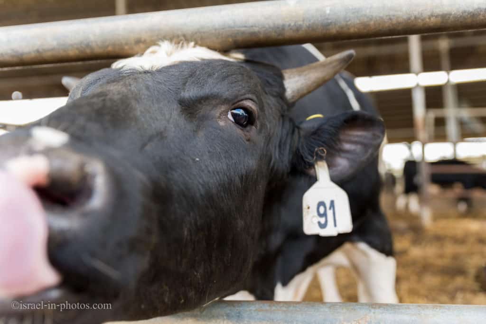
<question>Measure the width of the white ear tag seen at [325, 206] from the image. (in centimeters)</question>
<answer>Probably around 6.4 centimeters.</answer>
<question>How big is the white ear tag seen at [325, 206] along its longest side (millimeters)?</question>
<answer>That's around 105 millimeters.</answer>
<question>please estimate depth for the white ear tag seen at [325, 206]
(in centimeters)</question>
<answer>I'd say 96.2 centimeters.</answer>
